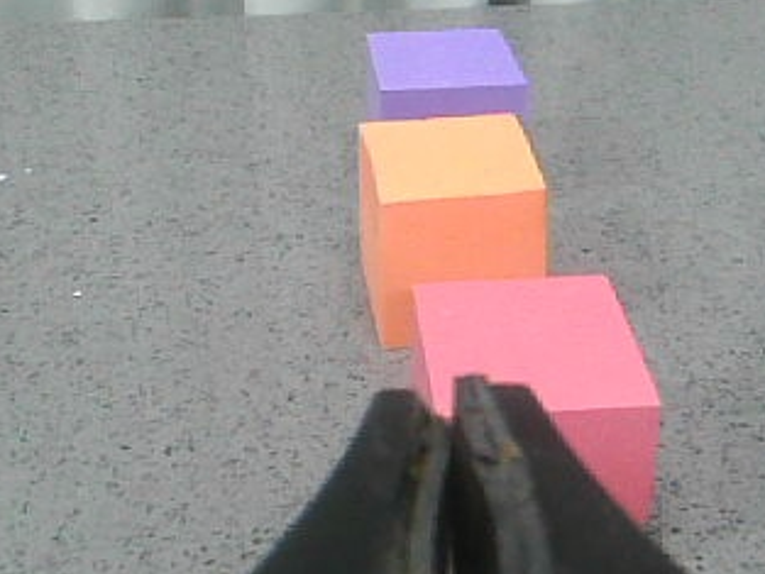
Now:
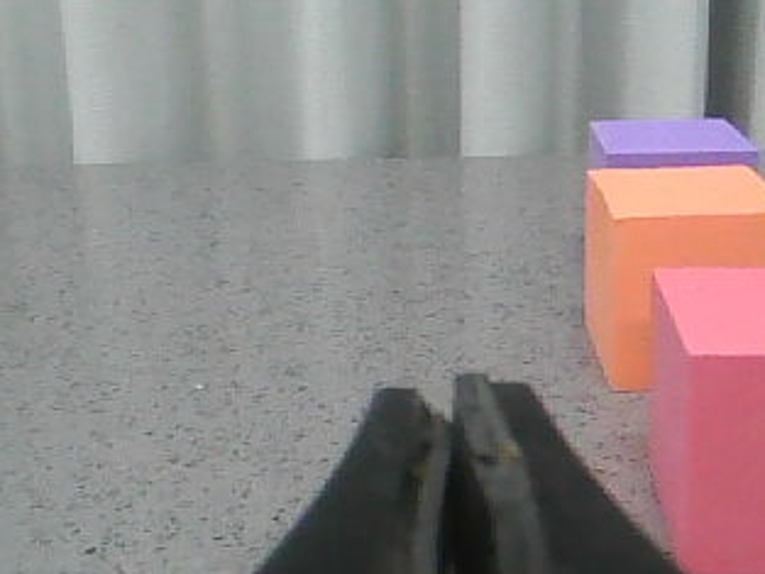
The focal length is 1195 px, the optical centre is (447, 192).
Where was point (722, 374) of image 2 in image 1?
hidden
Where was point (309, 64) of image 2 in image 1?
out of view
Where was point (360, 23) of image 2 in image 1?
out of view
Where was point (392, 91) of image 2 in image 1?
out of view
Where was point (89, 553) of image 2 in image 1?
out of view
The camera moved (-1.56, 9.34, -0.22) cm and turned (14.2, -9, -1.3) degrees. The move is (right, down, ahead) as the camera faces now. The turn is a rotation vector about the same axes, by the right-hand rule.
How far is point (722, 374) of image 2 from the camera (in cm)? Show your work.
Same point in image 1: hidden, so can't triangulate
Depth by eye ~ 28.5 cm
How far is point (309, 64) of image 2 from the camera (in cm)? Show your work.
Same point in image 1: out of view, so can't triangulate
Depth by eye ~ 71.5 cm
